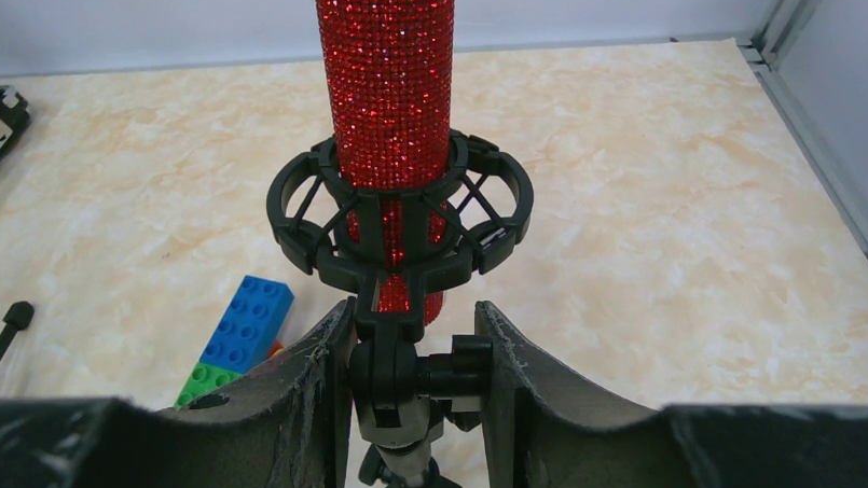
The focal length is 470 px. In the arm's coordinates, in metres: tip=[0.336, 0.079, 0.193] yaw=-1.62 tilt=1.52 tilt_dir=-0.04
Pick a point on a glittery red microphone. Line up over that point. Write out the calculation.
Glittery red microphone: pixel (385, 23)
Where the gripper would land: (419, 310)
Offset right in the image ≈ -0.002 m
Offset up in the image ≈ 0.047 m
Image right, in the arm's axes = (cos(yaw), sin(yaw)) = (cos(-1.62), sin(-1.62)) = (-0.049, -0.999)
Image up, in the arm's axes = (-sin(yaw), cos(yaw)) = (0.999, -0.049)
Move = offset right × image right + offset up × image up = -0.002 × (-0.049, -0.999) + 0.047 × (0.999, -0.049) = (0.047, 0.000) m
New position = tip + move = (0.336, 0.079) + (0.047, 0.000) = (0.383, 0.079) m
Length of the move = √(0.047² + 0.000²) = 0.047 m
Already lined up (within 0.02 m)? 0.047 ≥ 0.02, so no
